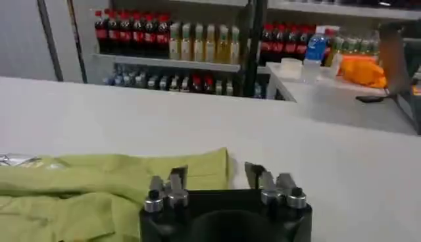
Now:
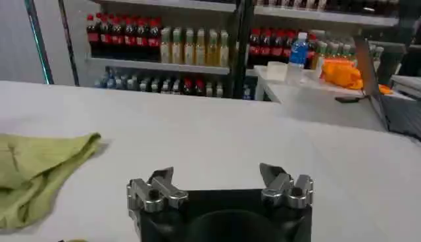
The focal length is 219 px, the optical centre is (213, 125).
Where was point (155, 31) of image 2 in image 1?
[164, 27]
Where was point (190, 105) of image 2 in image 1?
[200, 104]
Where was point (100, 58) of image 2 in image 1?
[108, 54]
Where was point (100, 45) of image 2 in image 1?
[109, 41]
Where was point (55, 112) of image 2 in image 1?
[58, 110]
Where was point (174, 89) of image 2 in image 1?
[183, 86]
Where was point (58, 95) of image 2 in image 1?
[62, 92]
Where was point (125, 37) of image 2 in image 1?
[134, 33]
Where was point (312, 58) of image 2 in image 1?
[329, 54]
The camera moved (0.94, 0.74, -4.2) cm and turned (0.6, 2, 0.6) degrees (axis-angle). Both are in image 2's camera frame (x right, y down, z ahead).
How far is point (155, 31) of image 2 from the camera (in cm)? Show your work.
Same point in image 1: (164, 27)
Lens distortion: small
Corrected for the turn = (164, 27) rotated by (-0.6, -2, -0.6) degrees = (155, 29)
Parallax in y = 29 - 31 = -2 px, too small to triangulate
Depth ≈ 129.8 cm
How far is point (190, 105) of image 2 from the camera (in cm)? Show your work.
Same point in image 1: (200, 104)
Lens distortion: small
Corrected for the turn = (200, 104) rotated by (-0.6, -2, -0.6) degrees = (192, 106)
Parallax in x = 192 - 190 = 2 px, too small to triangulate
Depth ≈ 62.8 cm
